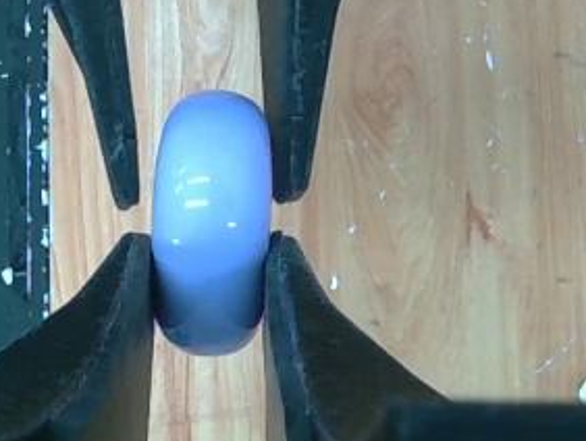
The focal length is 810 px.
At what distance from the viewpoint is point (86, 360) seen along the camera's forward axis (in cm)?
9.0

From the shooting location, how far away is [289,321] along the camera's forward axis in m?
0.10

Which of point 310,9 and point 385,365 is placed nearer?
point 385,365

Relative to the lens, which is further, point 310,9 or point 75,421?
point 310,9

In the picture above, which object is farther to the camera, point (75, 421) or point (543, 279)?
point (543, 279)

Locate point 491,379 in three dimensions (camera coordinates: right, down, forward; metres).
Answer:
(0.090, 0.071, 0.379)

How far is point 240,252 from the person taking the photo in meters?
0.13

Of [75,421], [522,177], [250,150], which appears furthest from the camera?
[522,177]

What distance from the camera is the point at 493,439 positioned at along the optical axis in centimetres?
3.4

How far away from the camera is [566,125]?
0.37 metres

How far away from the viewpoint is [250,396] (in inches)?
15.20

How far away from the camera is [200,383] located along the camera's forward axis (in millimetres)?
387

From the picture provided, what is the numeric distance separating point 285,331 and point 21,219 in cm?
31.8

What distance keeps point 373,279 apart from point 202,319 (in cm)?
25.1

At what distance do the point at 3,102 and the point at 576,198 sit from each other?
0.28 meters

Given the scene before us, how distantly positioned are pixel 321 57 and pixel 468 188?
0.24 meters

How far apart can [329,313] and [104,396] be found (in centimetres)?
3.2

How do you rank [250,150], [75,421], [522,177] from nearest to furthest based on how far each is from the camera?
1. [75,421]
2. [250,150]
3. [522,177]

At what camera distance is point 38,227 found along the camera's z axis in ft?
1.28

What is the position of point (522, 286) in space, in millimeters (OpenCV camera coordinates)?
(104, 29, 377)

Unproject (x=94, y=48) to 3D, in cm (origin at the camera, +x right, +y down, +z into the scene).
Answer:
(-3.5, -3.0, 13.8)

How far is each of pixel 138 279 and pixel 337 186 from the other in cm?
26.3

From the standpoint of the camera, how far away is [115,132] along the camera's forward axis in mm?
148
